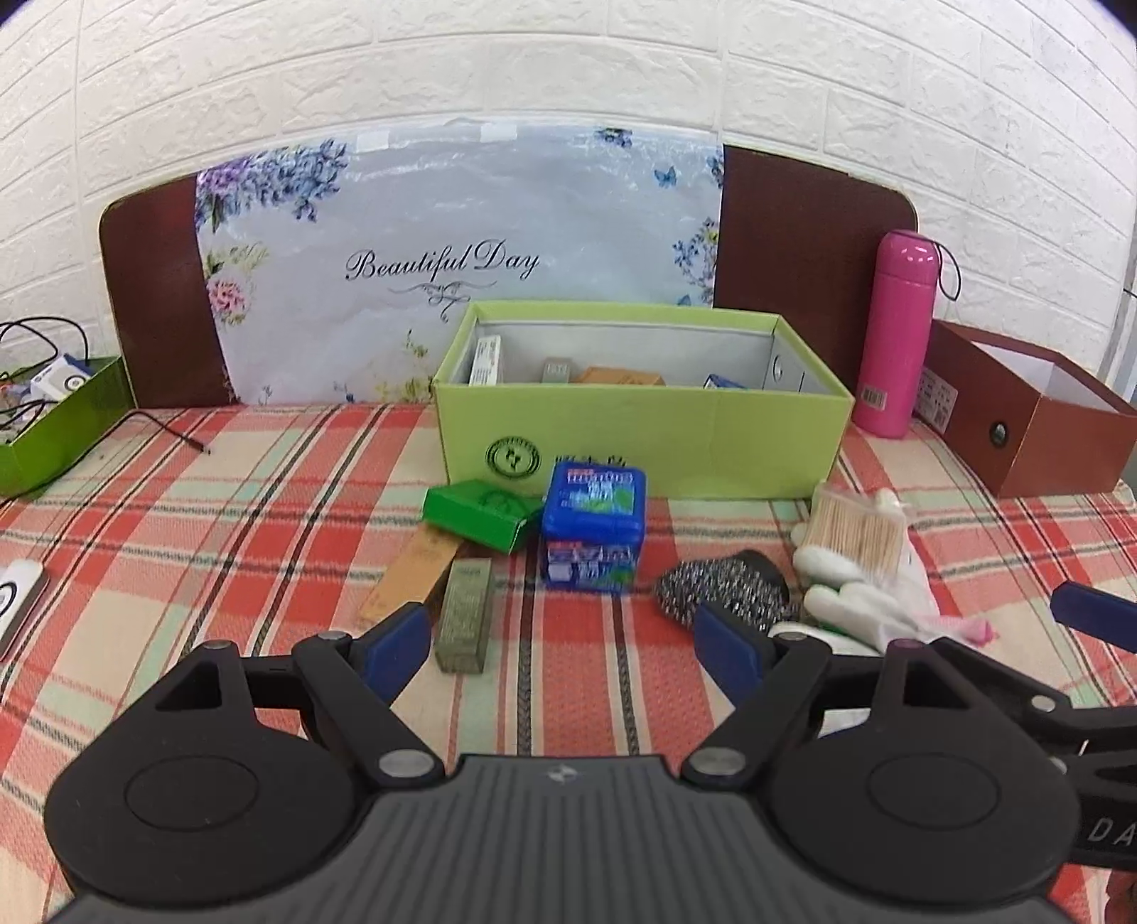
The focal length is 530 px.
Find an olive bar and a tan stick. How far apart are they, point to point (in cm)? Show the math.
Olive bar: at (466, 615), depth ~ 25.9 cm
Tan stick: at (413, 576), depth ~ 27.8 cm
Offset across the image ~ 3.7 cm
Depth offset = 27.8 - 25.9 = 1.9 cm
Distance = sqrt(offset across the image**2 + depth offset**2) = sqrt(3.7**2 + 1.9**2) = 4.2 cm
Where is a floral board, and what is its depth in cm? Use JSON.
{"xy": [455, 264], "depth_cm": 42.4}
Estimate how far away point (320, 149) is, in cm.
35.5
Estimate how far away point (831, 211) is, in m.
0.39
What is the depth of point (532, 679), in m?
0.25
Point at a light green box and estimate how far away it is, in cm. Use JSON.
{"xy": [640, 434], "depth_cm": 33.5}
